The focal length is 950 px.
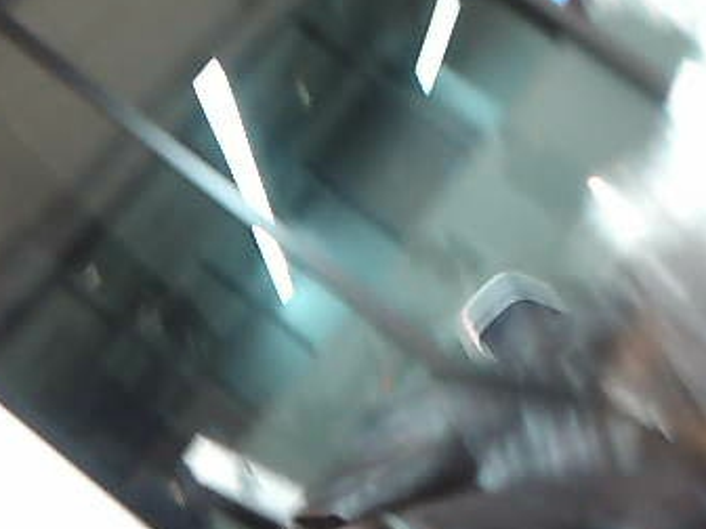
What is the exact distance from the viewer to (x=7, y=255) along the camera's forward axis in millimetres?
3799

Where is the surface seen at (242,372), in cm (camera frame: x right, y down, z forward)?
(-42.7, 41.6, 378.8)

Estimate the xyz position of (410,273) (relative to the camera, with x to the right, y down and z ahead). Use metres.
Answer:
(0.174, 0.028, 2.875)

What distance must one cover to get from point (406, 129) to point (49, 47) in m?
1.382

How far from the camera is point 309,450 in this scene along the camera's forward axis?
2.837 m

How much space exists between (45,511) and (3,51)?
2.397 m

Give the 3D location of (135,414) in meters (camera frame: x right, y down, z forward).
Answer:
(-0.832, 0.570, 3.782)

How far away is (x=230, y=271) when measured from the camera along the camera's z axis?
152.18 inches

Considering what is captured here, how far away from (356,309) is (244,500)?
2.585 meters

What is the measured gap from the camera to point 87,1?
10.364ft

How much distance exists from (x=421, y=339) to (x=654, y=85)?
3.422ft

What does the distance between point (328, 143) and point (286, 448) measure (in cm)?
138.8

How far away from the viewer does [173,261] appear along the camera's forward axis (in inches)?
153.69

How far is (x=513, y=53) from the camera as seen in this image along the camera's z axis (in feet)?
11.649

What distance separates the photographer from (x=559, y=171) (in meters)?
2.873

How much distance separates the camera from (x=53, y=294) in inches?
155.33

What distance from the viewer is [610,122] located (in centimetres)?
287.5
